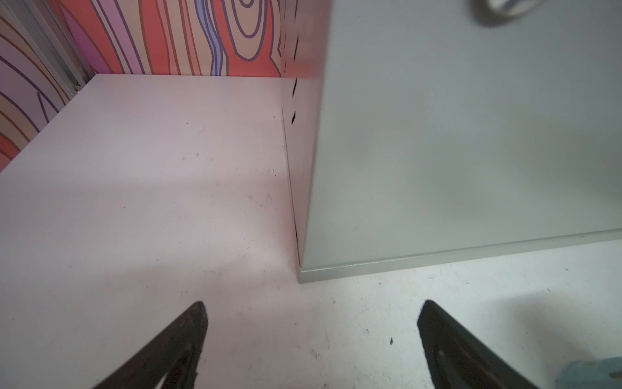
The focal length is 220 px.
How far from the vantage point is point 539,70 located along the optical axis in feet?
0.224

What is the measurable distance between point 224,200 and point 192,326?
13.6 cm

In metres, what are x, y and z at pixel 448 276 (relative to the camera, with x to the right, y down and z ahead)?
(0.114, 0.067, 0.183)

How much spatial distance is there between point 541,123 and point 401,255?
0.111 meters

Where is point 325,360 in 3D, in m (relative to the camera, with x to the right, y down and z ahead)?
(0.008, 0.102, 0.140)

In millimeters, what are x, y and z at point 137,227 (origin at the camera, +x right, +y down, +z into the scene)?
(-148, 29, 184)

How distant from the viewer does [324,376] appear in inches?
5.32

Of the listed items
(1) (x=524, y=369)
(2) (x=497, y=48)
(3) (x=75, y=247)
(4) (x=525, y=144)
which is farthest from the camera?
(3) (x=75, y=247)

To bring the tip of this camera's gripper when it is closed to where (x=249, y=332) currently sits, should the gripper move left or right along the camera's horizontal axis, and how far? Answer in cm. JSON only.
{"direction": "left", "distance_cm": 4.2}

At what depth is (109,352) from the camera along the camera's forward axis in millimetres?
133

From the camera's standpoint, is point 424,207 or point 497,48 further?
point 424,207

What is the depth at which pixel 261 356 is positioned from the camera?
138 millimetres

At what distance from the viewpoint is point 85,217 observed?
185 millimetres

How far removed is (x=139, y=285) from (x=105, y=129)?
20.0 cm

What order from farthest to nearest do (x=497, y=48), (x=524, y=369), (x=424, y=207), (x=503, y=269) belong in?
(x=503, y=269) → (x=524, y=369) → (x=424, y=207) → (x=497, y=48)

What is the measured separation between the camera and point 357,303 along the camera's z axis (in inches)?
6.41

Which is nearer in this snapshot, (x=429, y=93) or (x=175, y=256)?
(x=429, y=93)

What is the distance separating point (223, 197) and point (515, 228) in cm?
24.5

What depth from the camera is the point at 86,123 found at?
0.257m

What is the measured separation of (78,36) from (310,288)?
0.486 m

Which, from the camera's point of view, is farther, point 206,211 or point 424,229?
point 206,211

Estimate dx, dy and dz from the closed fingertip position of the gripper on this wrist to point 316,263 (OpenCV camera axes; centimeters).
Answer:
(0.3, -0.4, 5.6)

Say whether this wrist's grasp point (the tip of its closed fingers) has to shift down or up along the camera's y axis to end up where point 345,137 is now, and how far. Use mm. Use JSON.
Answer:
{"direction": "up", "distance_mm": 68}

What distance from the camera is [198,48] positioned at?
364 mm

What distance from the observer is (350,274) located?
17.1cm

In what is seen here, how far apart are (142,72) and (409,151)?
0.475 metres

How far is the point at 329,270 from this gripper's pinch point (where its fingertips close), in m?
0.068
